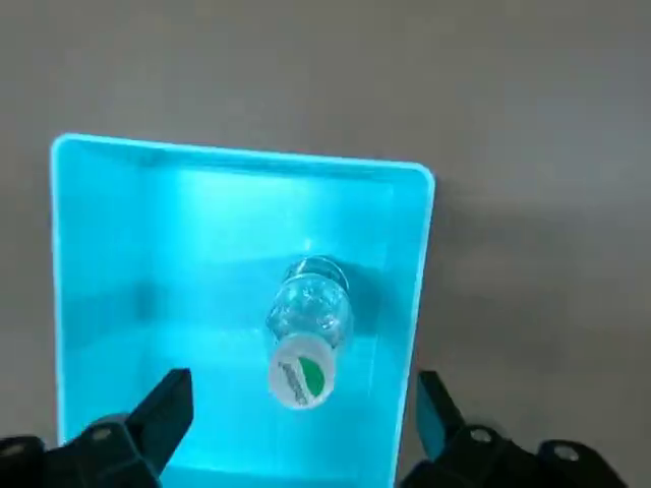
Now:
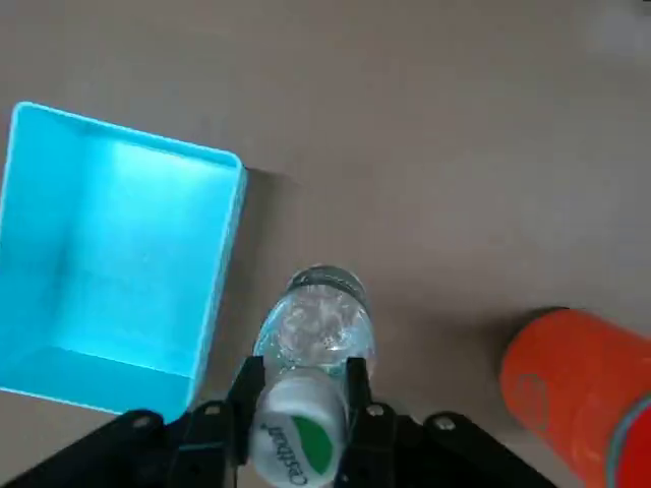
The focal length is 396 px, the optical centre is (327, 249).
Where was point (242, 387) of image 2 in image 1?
on the gripper
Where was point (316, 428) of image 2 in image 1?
moved
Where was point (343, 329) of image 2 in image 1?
moved
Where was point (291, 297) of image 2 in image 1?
moved
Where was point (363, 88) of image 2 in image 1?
[585, 22]
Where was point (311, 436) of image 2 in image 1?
moved
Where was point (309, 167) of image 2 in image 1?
[507, 164]
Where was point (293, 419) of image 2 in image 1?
moved
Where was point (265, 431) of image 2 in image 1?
moved
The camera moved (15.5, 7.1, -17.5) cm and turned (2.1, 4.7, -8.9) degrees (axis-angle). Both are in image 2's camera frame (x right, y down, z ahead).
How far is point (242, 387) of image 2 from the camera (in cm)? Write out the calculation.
Match in image 1: it moves with the camera, so can't triangulate
Depth ≈ 12.4 cm
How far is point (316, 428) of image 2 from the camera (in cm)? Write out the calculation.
Match in image 1: it moved, so can't triangulate
Depth ≈ 11.9 cm
